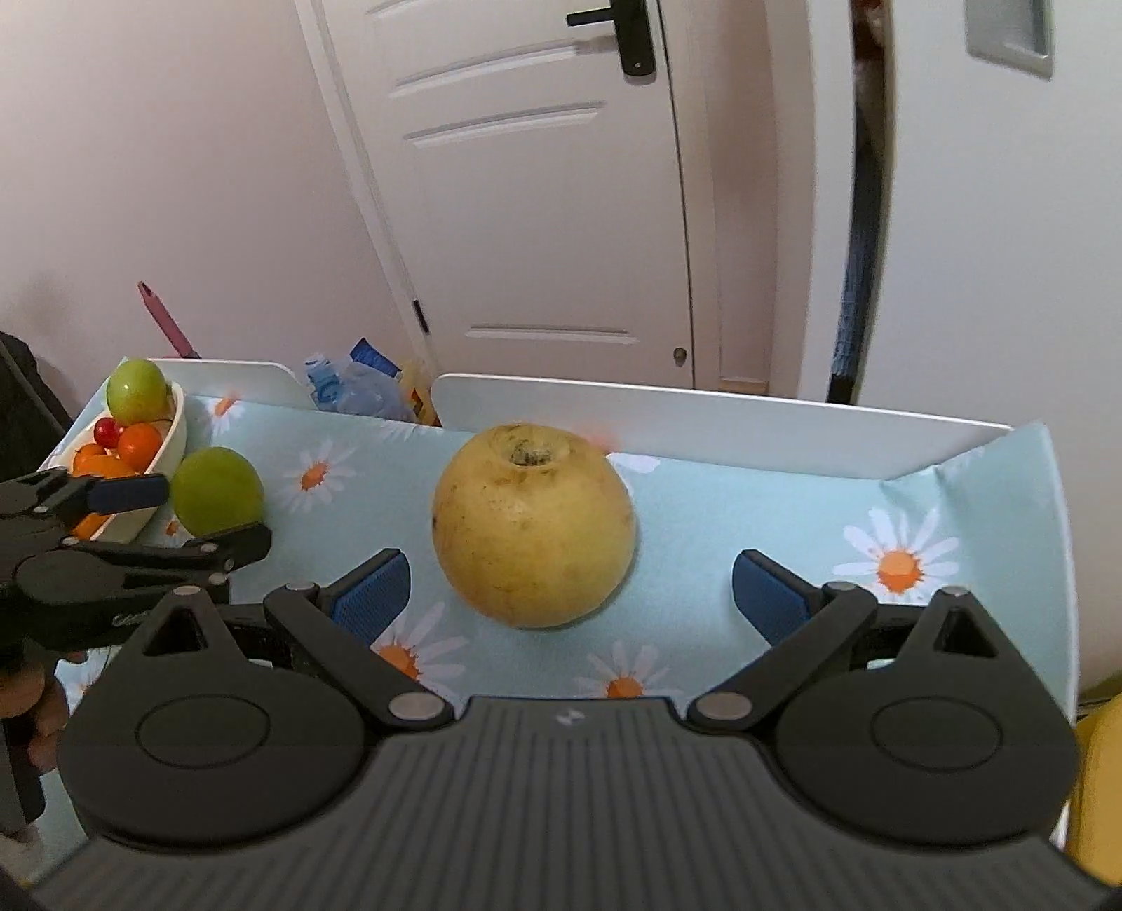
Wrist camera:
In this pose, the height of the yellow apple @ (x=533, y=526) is 6 centimetres.
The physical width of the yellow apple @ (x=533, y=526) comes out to 7 centimetres.
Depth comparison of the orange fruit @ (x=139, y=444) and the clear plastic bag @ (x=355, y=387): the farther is the clear plastic bag.
